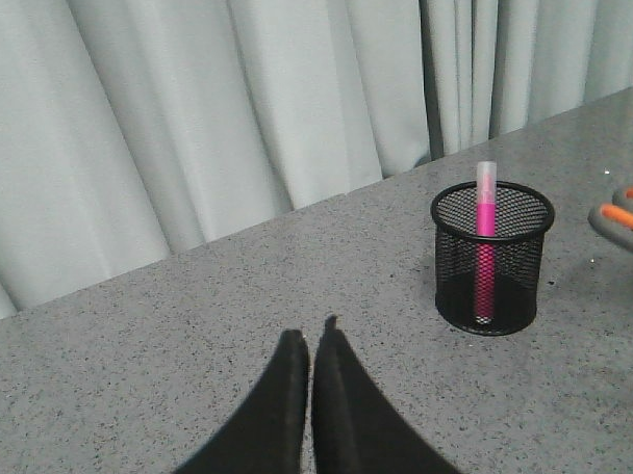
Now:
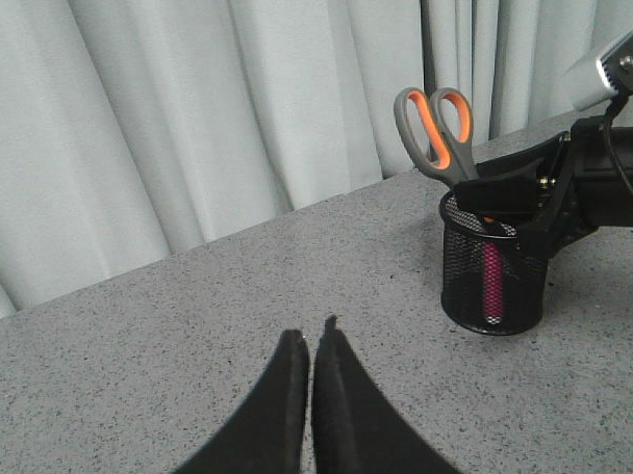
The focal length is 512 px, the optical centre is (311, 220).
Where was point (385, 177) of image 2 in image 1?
[385, 176]
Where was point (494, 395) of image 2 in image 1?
[493, 394]
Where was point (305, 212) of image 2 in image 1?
[305, 212]
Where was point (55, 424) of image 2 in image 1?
[56, 424]
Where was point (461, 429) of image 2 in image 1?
[461, 428]
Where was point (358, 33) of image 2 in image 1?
[358, 33]
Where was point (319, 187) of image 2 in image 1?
[319, 187]
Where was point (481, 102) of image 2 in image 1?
[481, 101]
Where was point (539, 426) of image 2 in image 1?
[539, 425]
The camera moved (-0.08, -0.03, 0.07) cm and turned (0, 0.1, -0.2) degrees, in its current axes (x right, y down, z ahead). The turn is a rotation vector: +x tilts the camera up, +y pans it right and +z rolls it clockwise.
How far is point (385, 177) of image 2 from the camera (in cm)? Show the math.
Same point in image 1: (385, 176)
Lens distortion: small
Without the rotation = (385, 176) rotated by (0, -0.1, 0.2) degrees = (384, 176)
Parallax in x = 384 - 385 = -1 px, too small to triangulate
Depth ~ 71.2 cm
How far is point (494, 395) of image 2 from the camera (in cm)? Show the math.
Same point in image 1: (493, 394)
Lens distortion: small
Without the rotation = (493, 394) rotated by (0, -0.1, 0.2) degrees = (491, 395)
Parallax in x = 491 - 494 = -3 px, too small to triangulate
Depth ~ 36.3 cm
